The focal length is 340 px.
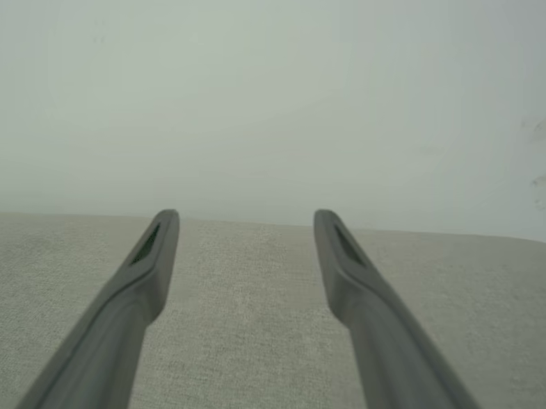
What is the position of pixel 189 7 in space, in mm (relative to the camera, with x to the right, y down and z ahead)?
(-132, -314, 519)

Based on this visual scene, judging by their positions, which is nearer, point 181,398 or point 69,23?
point 181,398

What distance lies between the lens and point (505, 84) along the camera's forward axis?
1.776 feet

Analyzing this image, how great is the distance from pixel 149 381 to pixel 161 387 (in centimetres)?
1.0

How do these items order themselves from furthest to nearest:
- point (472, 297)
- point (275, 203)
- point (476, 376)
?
point (275, 203) → point (472, 297) → point (476, 376)

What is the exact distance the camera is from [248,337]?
0.898 feet

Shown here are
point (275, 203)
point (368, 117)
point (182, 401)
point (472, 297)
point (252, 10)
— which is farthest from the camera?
point (275, 203)

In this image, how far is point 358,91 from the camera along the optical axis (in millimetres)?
557

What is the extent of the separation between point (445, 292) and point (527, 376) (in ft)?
0.311

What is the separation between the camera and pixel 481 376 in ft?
0.831

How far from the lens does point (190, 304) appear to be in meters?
0.306

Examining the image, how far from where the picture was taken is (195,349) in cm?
26.1

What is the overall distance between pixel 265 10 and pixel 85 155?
424mm

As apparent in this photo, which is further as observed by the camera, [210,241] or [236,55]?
[236,55]

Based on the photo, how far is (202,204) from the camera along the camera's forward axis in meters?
0.652

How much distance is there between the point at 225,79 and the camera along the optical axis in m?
0.559

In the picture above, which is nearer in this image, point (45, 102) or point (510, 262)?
point (510, 262)

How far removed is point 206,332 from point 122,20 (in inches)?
20.49

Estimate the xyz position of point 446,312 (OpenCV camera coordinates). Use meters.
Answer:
(0.153, 0.096, 0.314)

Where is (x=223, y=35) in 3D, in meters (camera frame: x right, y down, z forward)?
(-0.079, -0.273, 0.533)

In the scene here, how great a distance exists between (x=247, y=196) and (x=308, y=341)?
39.5cm

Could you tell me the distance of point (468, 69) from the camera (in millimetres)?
537

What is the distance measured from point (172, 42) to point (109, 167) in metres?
0.266
